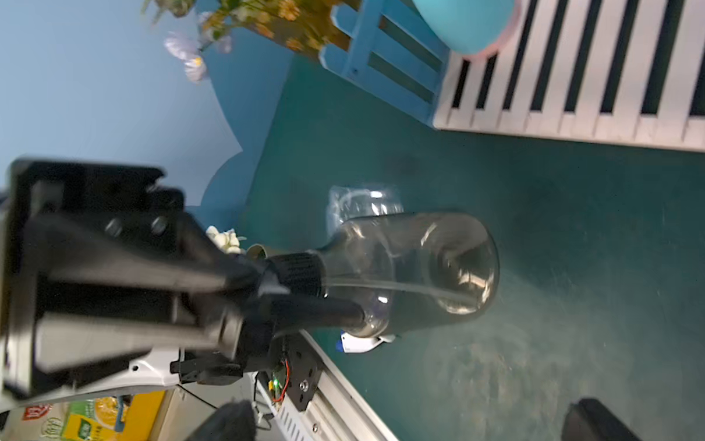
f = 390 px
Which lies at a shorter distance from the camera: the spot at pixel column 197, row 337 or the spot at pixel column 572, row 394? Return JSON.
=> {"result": "spot at pixel column 197, row 337"}
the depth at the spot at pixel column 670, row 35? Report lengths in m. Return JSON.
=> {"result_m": 0.272}
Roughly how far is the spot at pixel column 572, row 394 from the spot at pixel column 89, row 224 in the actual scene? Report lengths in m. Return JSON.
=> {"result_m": 0.335}
